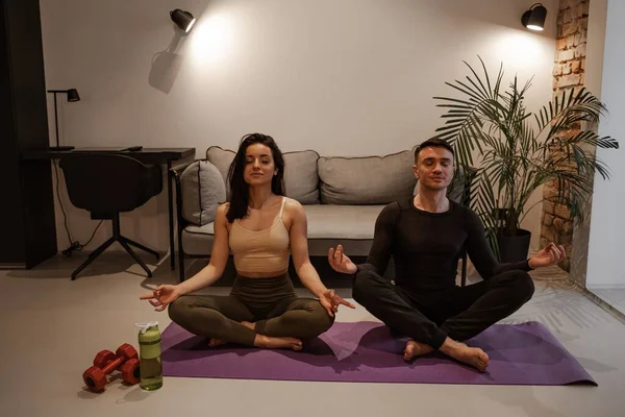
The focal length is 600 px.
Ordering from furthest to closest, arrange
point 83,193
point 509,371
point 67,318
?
point 83,193 > point 67,318 > point 509,371

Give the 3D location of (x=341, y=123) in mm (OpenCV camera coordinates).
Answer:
(207, -614, 4316)

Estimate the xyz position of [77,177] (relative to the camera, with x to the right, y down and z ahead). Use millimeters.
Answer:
(-1440, -188, 3656)

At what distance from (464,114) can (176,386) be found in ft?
7.49

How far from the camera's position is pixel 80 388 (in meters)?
2.28

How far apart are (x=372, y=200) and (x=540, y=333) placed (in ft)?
5.12

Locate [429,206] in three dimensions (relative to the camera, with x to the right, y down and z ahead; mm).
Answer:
(524, -7, 2666)

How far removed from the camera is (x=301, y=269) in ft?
8.64

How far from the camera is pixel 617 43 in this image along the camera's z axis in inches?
132

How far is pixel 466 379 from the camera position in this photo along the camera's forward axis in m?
2.34

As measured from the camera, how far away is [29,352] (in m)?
2.63

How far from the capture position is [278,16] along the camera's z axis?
4.20 m

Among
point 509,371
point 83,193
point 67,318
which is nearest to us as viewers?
point 509,371

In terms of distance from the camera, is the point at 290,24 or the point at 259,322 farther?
the point at 290,24

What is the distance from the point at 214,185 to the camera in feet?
11.8

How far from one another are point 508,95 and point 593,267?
1353 millimetres

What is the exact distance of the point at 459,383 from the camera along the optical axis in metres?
2.32

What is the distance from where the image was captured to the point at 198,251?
11.5 feet

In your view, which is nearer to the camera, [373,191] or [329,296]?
[329,296]

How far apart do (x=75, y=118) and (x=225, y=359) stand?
2604mm

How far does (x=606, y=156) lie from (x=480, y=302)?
1558mm

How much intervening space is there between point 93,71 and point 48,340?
7.28ft

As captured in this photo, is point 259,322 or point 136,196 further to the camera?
point 136,196
